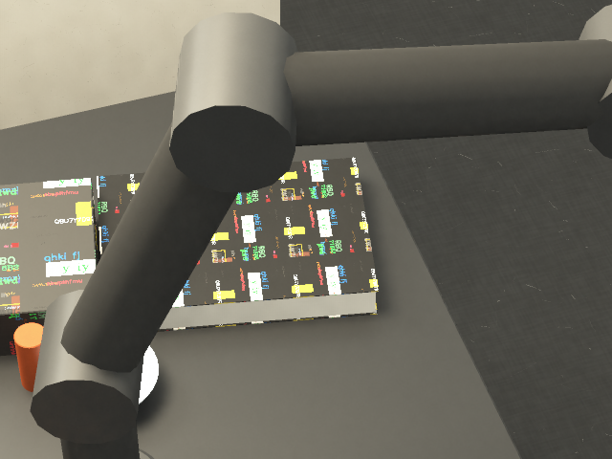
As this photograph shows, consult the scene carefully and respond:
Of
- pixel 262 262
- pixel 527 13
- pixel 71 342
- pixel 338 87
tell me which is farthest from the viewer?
pixel 527 13

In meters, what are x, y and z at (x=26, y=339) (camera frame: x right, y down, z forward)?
(-0.214, 0.084, 1.485)

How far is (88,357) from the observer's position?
4.139ft

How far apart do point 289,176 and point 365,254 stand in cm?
10.8

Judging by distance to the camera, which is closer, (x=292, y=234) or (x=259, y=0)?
(x=292, y=234)

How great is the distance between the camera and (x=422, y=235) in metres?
2.642

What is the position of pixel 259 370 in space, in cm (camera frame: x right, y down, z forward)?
(-3.7, 11.2, 153.8)

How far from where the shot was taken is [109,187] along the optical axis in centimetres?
163.0

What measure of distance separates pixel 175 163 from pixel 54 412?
0.256m

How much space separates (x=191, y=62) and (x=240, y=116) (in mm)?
54

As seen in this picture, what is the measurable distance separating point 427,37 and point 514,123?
1754 millimetres

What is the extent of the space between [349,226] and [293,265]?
0.207 feet

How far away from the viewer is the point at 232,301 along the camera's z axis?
154.7cm

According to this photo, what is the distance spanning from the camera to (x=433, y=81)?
113.8cm

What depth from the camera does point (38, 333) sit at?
1.489 metres

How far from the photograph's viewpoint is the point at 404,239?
5.354 ft

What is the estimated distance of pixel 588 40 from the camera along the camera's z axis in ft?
3.940

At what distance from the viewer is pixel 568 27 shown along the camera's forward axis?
115.22 inches

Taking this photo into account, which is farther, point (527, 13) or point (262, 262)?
point (527, 13)

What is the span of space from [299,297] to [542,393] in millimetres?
970

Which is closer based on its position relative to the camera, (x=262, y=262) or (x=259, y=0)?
(x=262, y=262)

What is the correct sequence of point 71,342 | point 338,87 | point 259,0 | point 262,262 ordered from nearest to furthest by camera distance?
1. point 338,87
2. point 71,342
3. point 262,262
4. point 259,0

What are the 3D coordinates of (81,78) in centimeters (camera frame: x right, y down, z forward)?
(-22.4, -15.0, 194.0)
